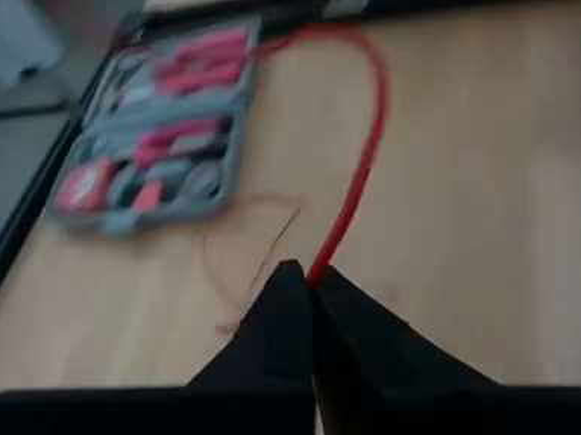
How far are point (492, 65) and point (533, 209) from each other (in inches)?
6.03

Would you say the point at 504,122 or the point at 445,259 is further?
the point at 504,122

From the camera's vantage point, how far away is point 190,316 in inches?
15.30

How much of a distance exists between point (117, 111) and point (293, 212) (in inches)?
10.32

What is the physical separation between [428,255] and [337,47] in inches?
10.48

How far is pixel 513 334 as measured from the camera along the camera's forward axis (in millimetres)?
307

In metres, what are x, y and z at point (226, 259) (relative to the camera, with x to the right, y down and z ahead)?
(-0.053, 0.035, 0.407)

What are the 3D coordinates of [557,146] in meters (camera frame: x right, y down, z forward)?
(0.196, -0.053, 0.369)

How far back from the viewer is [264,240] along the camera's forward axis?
406mm

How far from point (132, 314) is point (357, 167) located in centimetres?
22.5

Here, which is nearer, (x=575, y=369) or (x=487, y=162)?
(x=575, y=369)

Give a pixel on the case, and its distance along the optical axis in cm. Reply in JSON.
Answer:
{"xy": [150, 146], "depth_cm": 49.0}

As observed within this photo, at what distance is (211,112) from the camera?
1.599 feet

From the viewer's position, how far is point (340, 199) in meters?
0.404

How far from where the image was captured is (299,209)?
0.412m

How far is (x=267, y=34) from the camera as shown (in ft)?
1.833

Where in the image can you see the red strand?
(366, 158)

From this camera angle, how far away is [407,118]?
429 mm

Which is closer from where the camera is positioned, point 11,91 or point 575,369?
point 575,369
